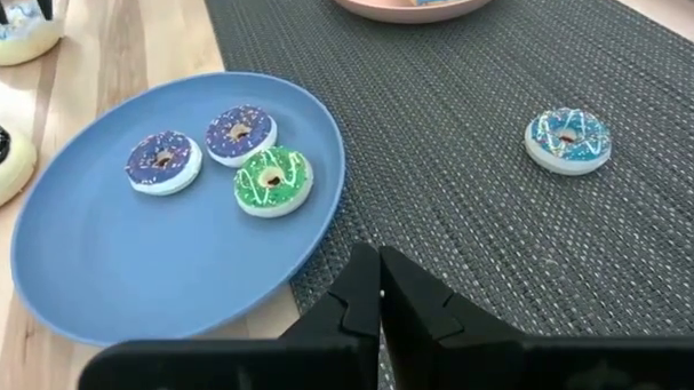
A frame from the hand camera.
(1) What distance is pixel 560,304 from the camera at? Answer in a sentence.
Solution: The picture puts pixel 560,304 at a depth of 0.185 m.
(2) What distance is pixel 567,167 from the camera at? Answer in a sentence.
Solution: The picture puts pixel 567,167 at a depth of 0.223 m.
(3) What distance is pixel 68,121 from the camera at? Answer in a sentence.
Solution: The picture puts pixel 68,121 at a depth of 0.306 m.
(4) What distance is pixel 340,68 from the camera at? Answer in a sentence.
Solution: The picture puts pixel 340,68 at a depth of 0.320 m.
